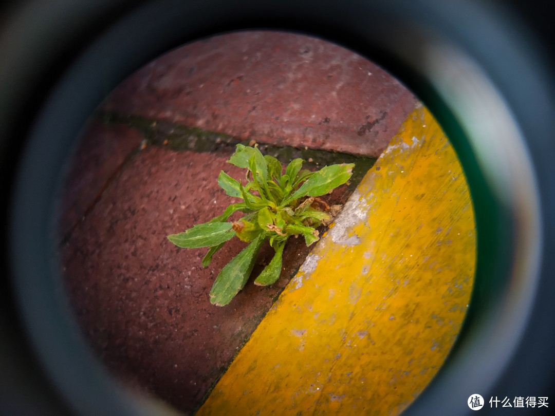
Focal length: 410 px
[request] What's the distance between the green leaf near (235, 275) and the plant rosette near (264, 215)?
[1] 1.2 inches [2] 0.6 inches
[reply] 1
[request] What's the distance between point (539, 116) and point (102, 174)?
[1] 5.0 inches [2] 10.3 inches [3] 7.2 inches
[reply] 3
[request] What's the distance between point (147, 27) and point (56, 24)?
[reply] 1.0 inches.
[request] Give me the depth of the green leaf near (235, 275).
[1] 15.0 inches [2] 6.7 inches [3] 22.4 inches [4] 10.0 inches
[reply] 2
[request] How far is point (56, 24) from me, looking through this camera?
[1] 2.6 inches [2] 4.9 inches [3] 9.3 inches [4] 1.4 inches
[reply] 2
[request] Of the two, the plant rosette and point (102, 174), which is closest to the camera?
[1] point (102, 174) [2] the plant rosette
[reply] 2
